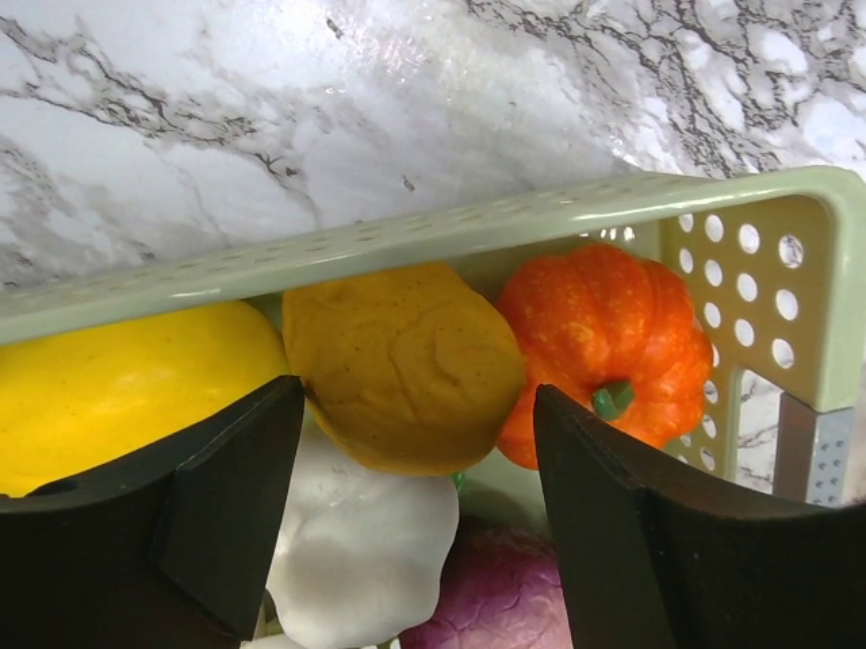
I want to know how far the yellow fruit @ (407, 361) is from the camera. 132 millimeters
I want to know how far the basket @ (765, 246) is from the camera. 142 millimeters
The basket, left of the hand or right of it? Right
